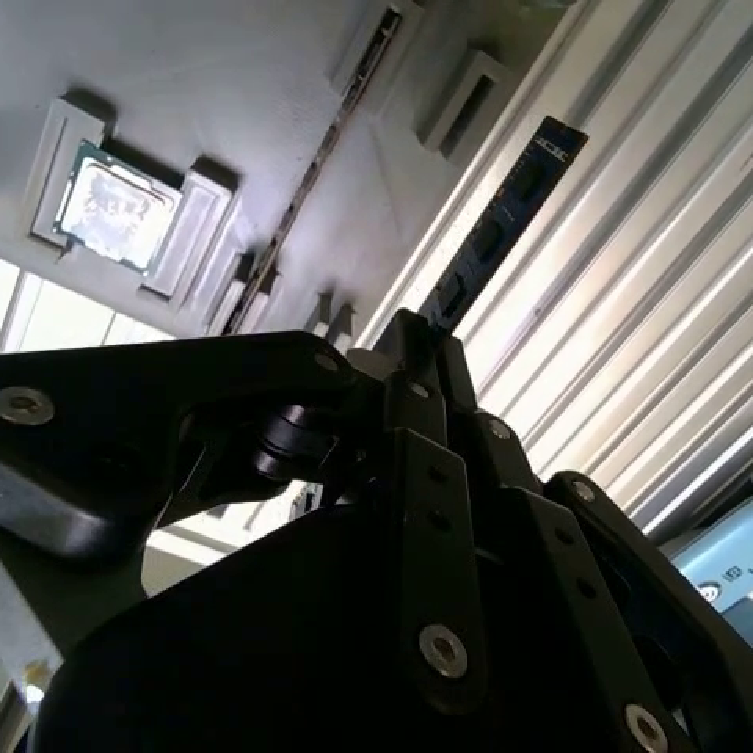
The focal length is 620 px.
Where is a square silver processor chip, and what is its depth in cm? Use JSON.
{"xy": [118, 210], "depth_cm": 22.6}
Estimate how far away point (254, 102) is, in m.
0.220
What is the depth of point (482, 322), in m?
0.277
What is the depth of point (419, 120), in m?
0.227
